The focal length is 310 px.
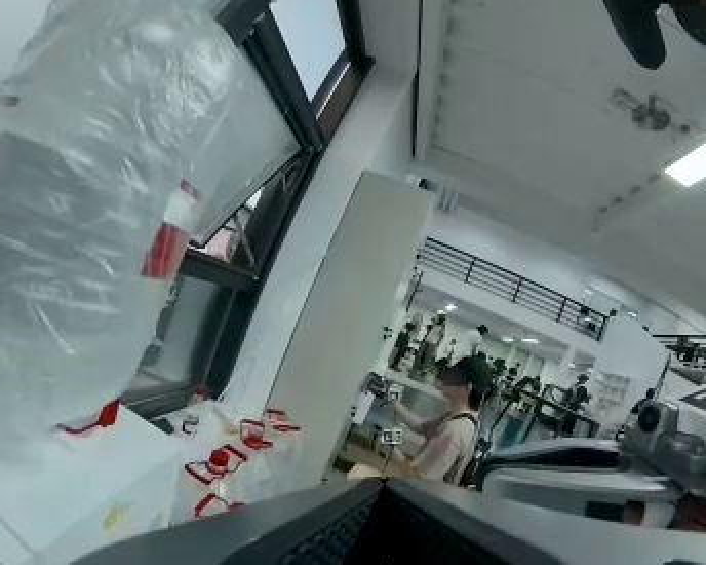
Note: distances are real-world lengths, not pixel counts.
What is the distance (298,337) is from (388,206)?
0.82 meters

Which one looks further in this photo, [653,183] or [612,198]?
[612,198]

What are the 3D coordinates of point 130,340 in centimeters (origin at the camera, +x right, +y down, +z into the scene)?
(-23.6, 5.4, 29.3)

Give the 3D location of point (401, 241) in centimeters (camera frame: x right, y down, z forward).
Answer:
(24.1, -21.1, 156.1)

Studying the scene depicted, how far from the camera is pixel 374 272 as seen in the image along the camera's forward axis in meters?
1.55

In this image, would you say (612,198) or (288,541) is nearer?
(288,541)

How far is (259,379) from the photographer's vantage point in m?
1.54

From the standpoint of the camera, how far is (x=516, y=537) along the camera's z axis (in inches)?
2.07

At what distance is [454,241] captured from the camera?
15.814 feet

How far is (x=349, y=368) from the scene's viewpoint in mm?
1495

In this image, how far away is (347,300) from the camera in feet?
5.09

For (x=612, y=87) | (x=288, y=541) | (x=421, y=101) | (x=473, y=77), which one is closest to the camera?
(x=288, y=541)

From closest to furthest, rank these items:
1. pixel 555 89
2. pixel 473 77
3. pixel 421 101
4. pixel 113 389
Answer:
1. pixel 113 389
2. pixel 555 89
3. pixel 473 77
4. pixel 421 101

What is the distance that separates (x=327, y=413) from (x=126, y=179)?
4.764 ft

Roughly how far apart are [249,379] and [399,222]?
112.4cm

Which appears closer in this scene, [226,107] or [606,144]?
[226,107]

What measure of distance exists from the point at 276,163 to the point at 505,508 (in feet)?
5.80

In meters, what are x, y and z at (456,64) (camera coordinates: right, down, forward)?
(0.659, -1.512, 1.861)

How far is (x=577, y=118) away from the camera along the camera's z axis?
1.71 m

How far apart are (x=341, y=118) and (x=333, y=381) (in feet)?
4.85

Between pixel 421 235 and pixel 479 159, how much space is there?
1734 mm

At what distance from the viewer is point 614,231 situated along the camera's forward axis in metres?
2.51

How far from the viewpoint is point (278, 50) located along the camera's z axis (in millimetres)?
1047
